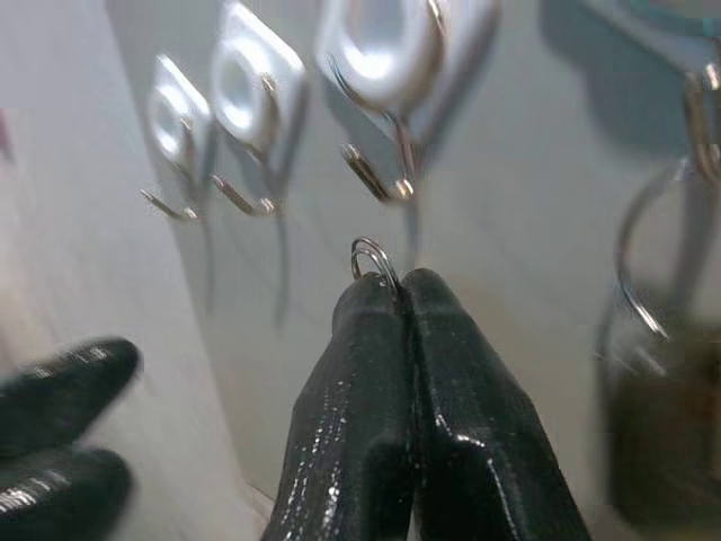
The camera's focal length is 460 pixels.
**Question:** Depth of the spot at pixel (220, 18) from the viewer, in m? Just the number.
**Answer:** 0.156

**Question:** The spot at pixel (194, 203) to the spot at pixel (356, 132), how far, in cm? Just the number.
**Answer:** 11.9

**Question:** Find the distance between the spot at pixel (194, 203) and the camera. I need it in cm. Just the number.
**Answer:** 21.7

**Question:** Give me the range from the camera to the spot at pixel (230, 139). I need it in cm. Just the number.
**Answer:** 17.8

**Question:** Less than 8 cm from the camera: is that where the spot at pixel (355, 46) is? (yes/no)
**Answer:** no

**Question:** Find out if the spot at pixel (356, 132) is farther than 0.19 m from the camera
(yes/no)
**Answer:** no

